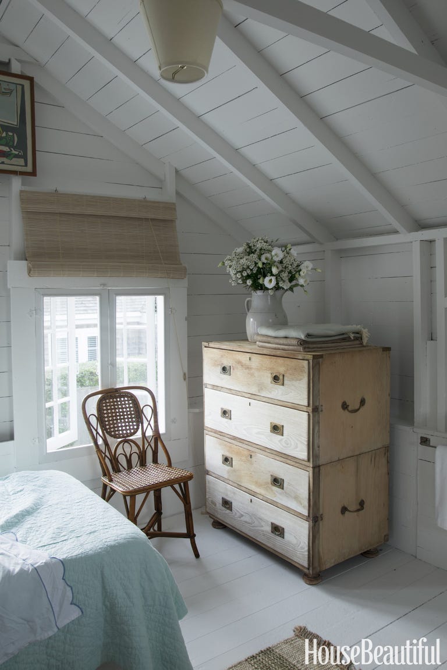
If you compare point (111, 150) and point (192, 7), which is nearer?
point (192, 7)

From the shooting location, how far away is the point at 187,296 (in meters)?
3.46

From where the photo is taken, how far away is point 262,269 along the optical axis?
114 inches

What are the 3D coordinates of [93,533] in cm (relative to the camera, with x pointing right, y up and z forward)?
(-45, -68, 189)

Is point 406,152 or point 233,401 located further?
point 233,401

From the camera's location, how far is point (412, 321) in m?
2.84

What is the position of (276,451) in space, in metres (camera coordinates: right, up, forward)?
(0.26, -0.57, 2.66)

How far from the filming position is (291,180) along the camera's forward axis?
2.88 metres

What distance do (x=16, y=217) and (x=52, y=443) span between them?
3.94ft

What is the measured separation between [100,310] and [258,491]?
1303 mm

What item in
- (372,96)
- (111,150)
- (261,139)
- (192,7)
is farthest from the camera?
(111,150)

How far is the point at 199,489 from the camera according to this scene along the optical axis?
3.43 metres

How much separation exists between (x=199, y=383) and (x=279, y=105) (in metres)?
1.83

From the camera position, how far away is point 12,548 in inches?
68.9

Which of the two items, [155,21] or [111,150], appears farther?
[111,150]

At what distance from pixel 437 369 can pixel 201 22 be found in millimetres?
1934

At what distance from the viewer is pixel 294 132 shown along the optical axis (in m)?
2.48

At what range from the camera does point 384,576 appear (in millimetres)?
2584

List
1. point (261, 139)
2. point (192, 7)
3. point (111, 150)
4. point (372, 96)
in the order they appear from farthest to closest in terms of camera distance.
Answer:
point (111, 150), point (261, 139), point (372, 96), point (192, 7)

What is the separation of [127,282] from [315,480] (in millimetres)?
1496

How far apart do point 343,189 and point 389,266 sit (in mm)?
511

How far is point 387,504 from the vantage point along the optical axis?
2.79 m

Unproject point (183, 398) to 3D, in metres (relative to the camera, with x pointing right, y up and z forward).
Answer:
(-0.25, -0.39, 3.37)
